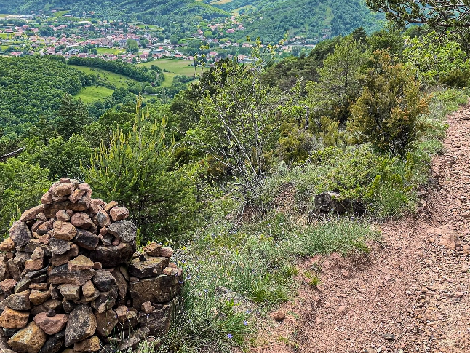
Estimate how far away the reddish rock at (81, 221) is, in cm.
345.5
